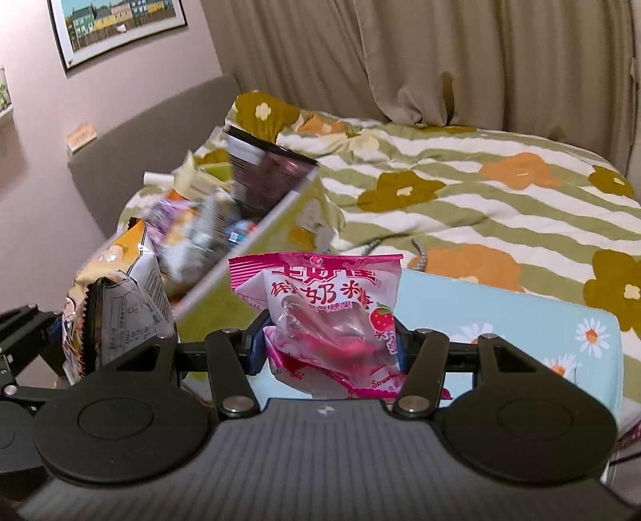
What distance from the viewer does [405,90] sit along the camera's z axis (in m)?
1.158

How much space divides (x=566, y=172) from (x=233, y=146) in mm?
980

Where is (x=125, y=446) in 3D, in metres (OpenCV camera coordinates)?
(-0.037, 0.036, 0.037)

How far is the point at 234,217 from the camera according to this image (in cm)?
36.7

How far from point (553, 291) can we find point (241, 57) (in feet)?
5.814

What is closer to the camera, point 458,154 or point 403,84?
point 458,154

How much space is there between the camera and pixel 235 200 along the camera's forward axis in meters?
0.359

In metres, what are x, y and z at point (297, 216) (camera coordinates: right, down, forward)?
(-0.032, -0.037, 0.336)

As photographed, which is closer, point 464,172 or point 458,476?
point 458,476

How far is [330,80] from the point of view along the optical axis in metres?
1.351

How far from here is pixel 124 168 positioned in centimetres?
107.1

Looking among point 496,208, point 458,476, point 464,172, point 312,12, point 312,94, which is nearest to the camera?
point 458,476

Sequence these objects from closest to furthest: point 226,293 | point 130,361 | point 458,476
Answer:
1. point 458,476
2. point 130,361
3. point 226,293

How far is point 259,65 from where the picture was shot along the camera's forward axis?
1.414m

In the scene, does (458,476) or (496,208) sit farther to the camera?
(496,208)

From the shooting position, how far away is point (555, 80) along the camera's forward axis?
0.786 metres

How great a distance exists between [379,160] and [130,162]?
3.495 feet

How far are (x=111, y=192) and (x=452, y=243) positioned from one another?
1.309 meters

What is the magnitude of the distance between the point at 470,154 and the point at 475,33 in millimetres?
551

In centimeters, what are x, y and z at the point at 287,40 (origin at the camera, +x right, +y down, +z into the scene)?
(-19.6, -107.2, 125.0)

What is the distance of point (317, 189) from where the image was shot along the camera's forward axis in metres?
0.366

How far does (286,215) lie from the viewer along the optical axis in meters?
0.319

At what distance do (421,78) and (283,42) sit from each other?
73.7cm
